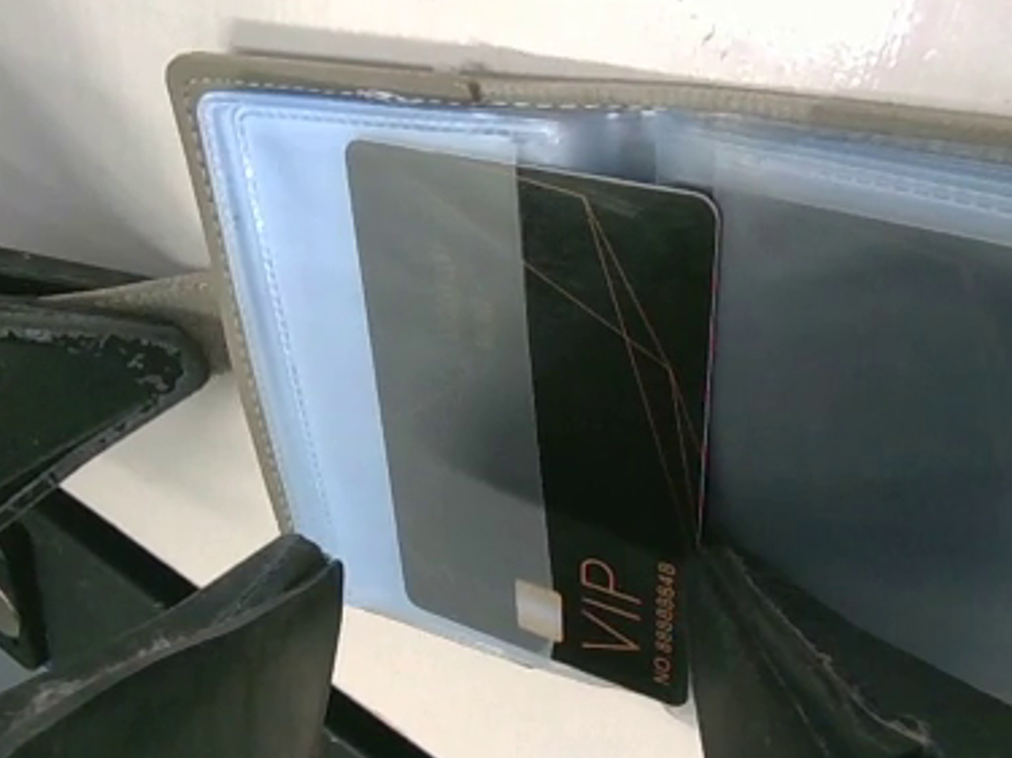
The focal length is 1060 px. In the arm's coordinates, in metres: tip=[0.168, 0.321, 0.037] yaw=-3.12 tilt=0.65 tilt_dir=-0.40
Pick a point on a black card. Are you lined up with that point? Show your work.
Black card: at (541, 300)
Where the gripper would land if lowered straight down: (559, 513)
Error right in the picture ≈ -0.003 m
Error up in the picture ≈ 0.034 m
Picture right, in the arm's axes = (cos(yaw), sin(yaw)) = (cos(-3.12), sin(-3.12)) = (-1.000, -0.022)
Picture up, in the arm's axes = (-sin(yaw), cos(yaw)) = (0.022, -1.000)
Move = error right × picture right + error up × picture up = -0.003 × (-1.000, -0.022) + 0.034 × (0.022, -1.000) = (0.004, -0.034) m
Goal = tip + move = (0.168, 0.321) + (0.004, -0.034) = (0.172, 0.287) m
Length of the move = √(0.004² + (-0.034)²) = 0.034 m
Lined up (within 0.02 m)? 0.034 ≥ 0.02, so no
